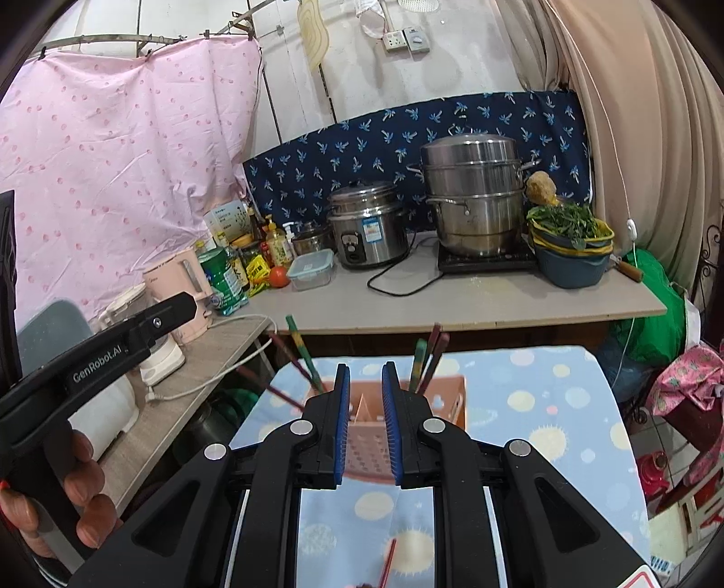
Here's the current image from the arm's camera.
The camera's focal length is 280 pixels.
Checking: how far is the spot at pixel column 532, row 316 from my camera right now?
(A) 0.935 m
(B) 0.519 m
B
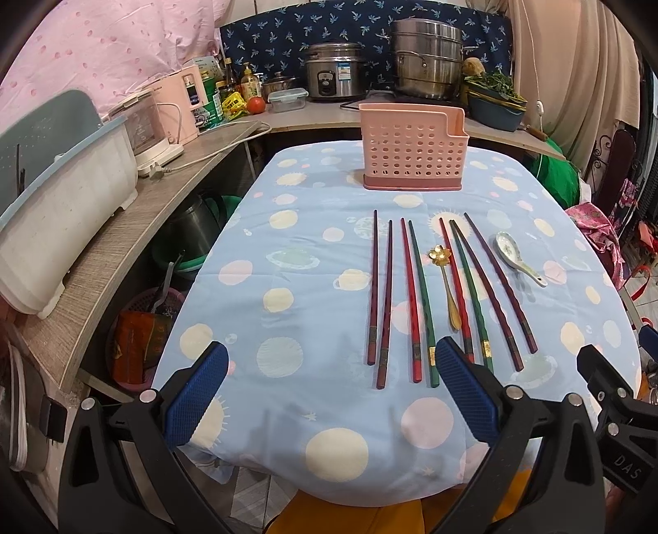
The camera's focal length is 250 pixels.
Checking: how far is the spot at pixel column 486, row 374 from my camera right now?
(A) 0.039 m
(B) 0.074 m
B
